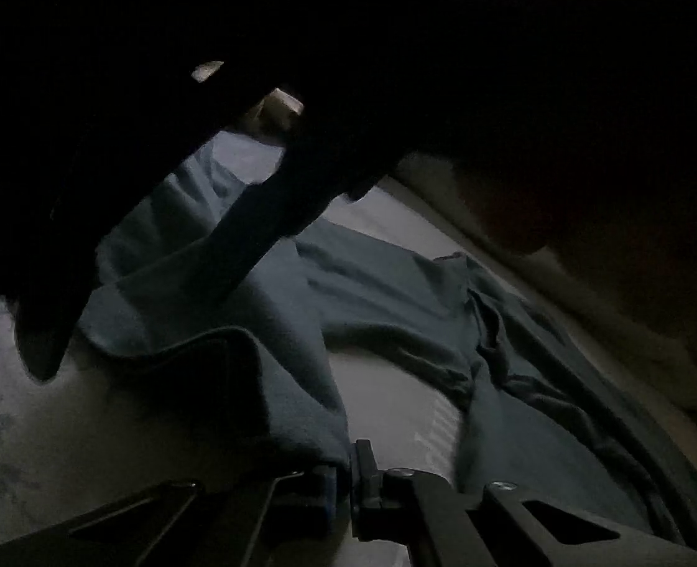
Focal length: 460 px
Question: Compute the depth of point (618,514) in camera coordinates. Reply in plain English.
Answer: Relative to the camera, point (618,514) sits at a depth of 27.3 centimeters.

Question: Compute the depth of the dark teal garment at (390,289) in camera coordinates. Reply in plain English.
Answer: Relative to the camera, the dark teal garment at (390,289) sits at a depth of 34.9 centimeters.

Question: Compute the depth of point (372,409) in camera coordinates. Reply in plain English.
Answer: Relative to the camera, point (372,409) sits at a depth of 21.9 centimeters.

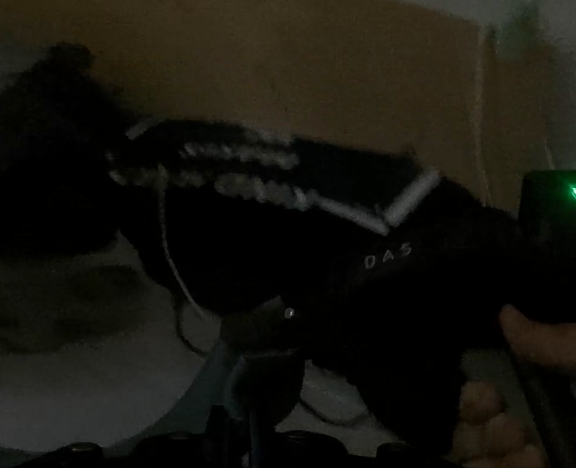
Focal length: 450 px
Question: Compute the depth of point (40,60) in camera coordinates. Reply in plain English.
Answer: Relative to the camera, point (40,60) sits at a depth of 33.3 centimeters.

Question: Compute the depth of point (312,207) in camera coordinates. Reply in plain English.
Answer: Relative to the camera, point (312,207) sits at a depth of 41.2 centimeters.

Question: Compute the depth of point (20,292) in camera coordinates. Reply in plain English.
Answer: Relative to the camera, point (20,292) sits at a depth of 29.6 centimeters.

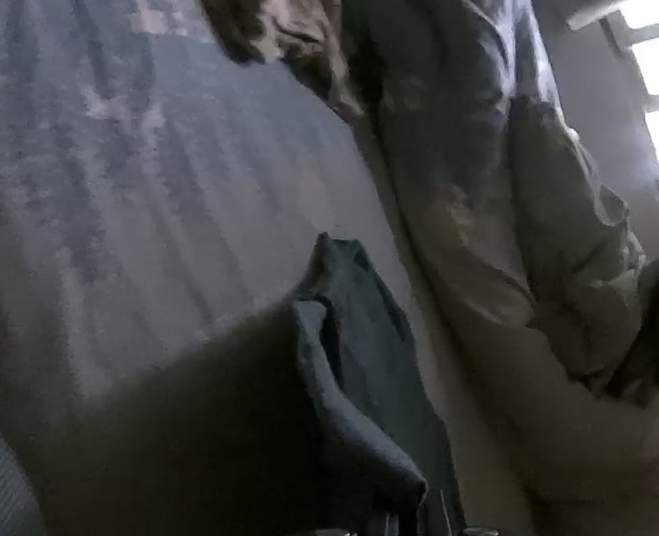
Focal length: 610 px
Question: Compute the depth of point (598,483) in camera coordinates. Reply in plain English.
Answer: Relative to the camera, point (598,483) sits at a depth of 108.6 centimeters.

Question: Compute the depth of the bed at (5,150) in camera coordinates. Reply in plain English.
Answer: Relative to the camera, the bed at (5,150) sits at a depth of 32.4 centimeters.

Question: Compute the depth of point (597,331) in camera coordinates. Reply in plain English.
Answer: Relative to the camera, point (597,331) sits at a depth of 100.4 centimeters.

